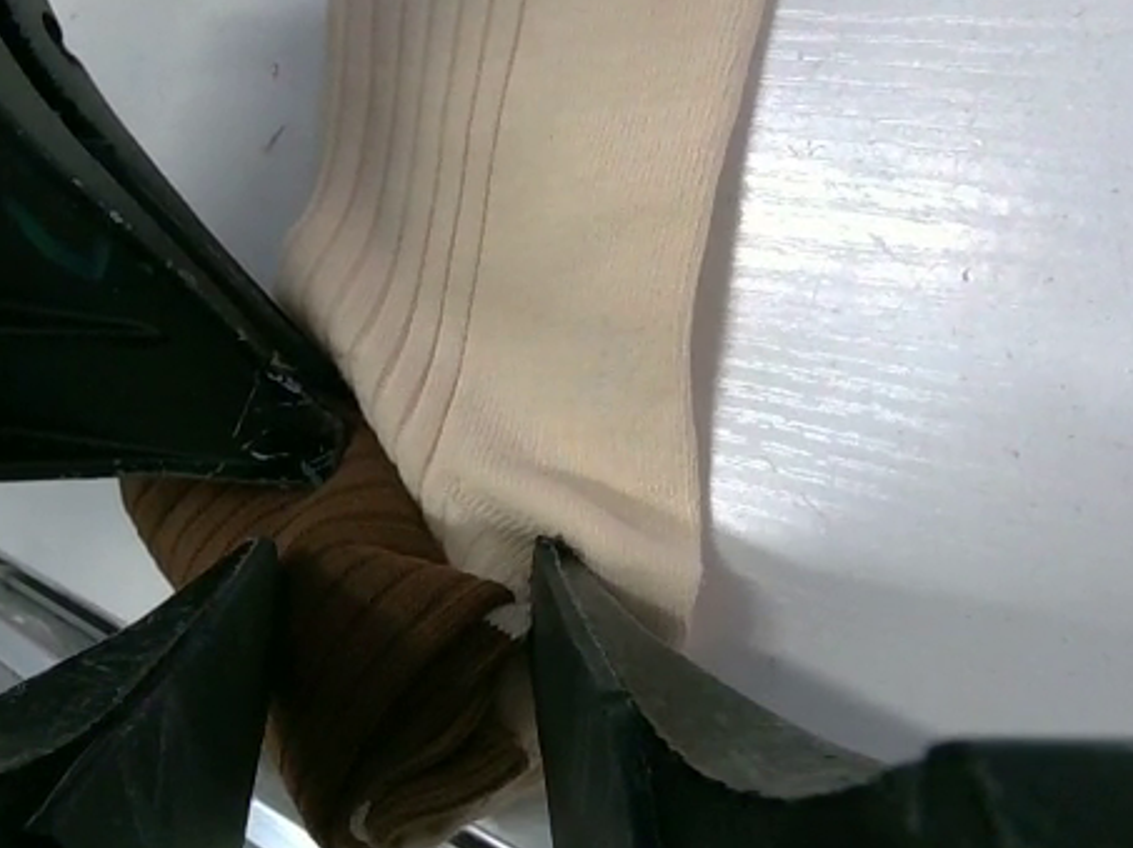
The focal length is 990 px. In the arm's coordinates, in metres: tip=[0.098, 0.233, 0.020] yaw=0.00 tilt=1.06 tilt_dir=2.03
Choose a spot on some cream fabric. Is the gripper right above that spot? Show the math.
Cream fabric: at (548, 16)
Going straight down, the gripper lands at: (403, 571)
Offset right in the picture ≈ 0.016 m
Offset up in the picture ≈ 0.087 m
Picture right, in the arm's axes = (cos(yaw), sin(yaw)) = (cos(0.00), sin(0.00)) = (1.000, 0.000)
Picture up, in the arm's axes = (-sin(yaw), cos(yaw)) = (0.000, 1.000)
Move = offset right × picture right + offset up × picture up = 0.016 × (1.000, 0.000) + 0.087 × (0.000, 1.000) = (0.016, 0.087) m
Target = tip + move = (0.098, 0.233) + (0.016, 0.087) = (0.114, 0.320) m
Distance to move = √(0.016² + 0.087²) = 0.088 m
Lined up (within 0.02 m)? 0.088 ≥ 0.02, so no
